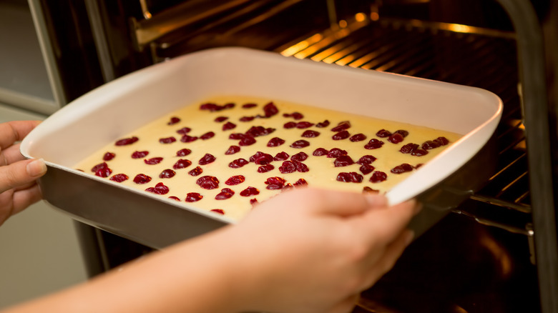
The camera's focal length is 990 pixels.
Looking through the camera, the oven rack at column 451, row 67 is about 38.7in away.
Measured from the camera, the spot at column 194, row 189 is 32.8in away.
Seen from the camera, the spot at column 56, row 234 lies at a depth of 41.2in.
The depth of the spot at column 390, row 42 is 41.1in.
